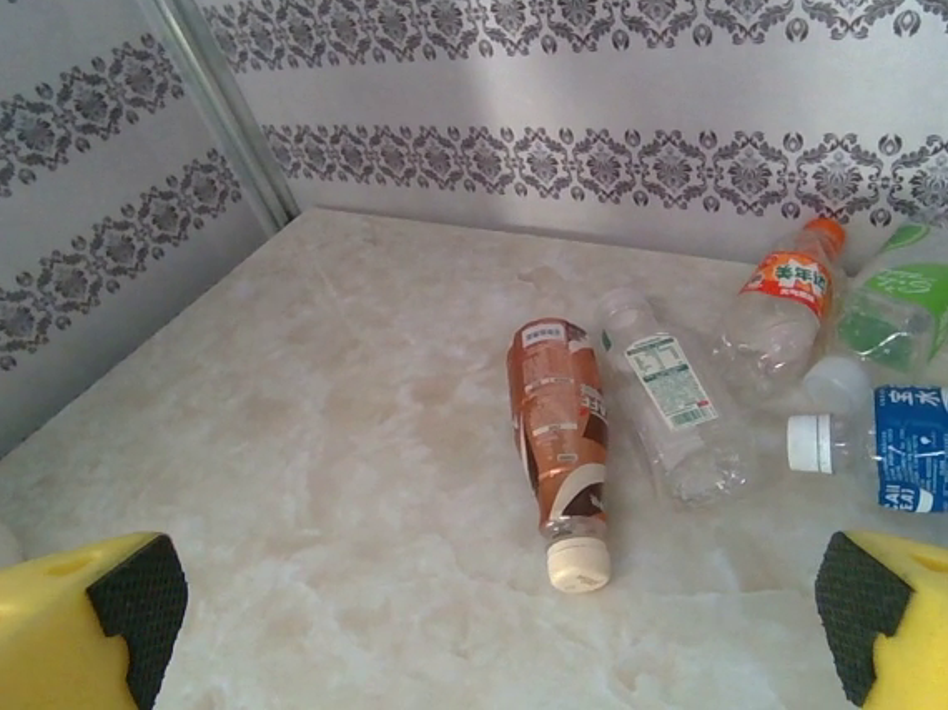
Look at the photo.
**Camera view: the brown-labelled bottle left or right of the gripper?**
right

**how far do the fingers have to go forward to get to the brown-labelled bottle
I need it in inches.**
9.3 inches

